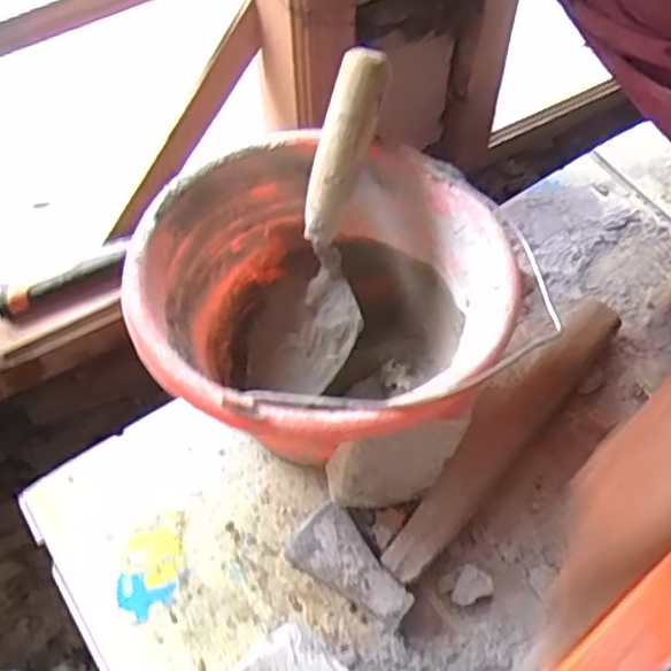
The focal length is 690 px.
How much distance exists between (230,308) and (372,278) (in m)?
0.12

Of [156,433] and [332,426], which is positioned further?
[156,433]

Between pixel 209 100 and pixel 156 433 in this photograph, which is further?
pixel 209 100

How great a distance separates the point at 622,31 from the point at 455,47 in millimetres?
182

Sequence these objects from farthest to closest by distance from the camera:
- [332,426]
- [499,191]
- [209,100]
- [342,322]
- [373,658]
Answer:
1. [499,191]
2. [209,100]
3. [342,322]
4. [373,658]
5. [332,426]

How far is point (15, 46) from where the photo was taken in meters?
0.53

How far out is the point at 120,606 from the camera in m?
0.49

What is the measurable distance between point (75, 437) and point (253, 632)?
1.212 feet

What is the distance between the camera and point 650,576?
237mm

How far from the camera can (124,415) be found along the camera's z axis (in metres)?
0.76

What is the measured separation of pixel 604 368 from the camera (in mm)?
584

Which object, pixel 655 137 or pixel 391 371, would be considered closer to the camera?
pixel 391 371

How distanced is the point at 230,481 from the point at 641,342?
0.36m

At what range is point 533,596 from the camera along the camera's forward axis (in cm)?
48.0

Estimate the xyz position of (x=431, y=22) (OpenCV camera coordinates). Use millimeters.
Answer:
(83, -272, 602)

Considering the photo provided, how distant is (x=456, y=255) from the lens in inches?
19.46

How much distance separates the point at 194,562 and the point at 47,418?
300mm

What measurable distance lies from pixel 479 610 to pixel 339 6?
45.3 cm

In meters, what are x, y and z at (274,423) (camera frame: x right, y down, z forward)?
(-0.034, 0.049, 0.382)

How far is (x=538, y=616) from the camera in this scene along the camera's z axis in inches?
18.63

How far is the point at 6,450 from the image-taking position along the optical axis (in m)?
0.72

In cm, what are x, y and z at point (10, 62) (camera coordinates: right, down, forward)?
(-25.4, -21.3, 54.1)

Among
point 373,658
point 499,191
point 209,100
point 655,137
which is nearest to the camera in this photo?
point 373,658
